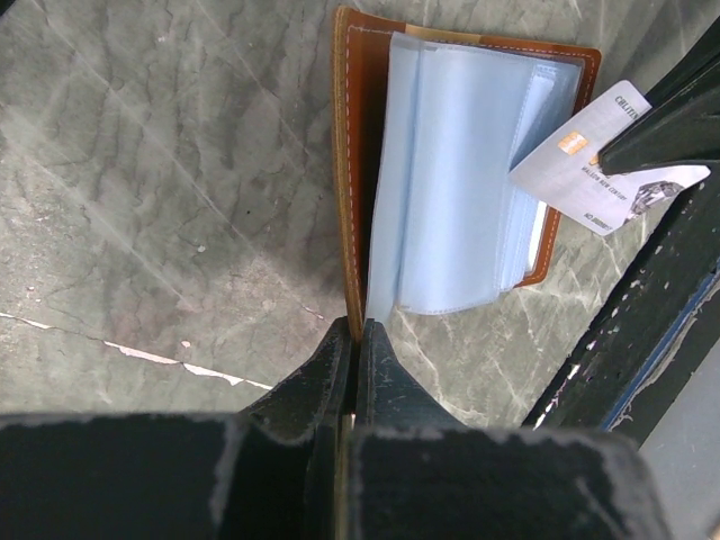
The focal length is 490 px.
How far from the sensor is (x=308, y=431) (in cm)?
6.8

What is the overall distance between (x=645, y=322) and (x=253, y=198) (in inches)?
9.63

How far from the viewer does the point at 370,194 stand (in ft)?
0.521

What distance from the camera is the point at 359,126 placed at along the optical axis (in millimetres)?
145

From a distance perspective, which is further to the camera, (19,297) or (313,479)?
(19,297)

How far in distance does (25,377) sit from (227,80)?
0.377 ft

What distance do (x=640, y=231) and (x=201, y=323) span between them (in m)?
0.223

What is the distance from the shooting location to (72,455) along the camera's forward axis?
3.3 cm

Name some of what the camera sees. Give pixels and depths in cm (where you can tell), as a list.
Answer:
- bench (132,203): 15.2 cm
- card holder (351,145)
- silver-grey card (559,169): 19.0 cm

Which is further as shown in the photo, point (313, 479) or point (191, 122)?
point (191, 122)

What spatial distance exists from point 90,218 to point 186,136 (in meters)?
0.038

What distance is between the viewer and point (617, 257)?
0.252m

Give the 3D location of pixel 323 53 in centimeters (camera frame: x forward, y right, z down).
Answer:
(15.6, -1.2, -6.9)

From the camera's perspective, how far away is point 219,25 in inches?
5.62

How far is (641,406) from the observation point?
31.4 cm

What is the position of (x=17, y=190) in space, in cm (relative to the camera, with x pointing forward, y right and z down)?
(14.0, -9.6, -2.2)

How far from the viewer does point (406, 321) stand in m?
0.213

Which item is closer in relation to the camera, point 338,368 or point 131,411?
point 338,368
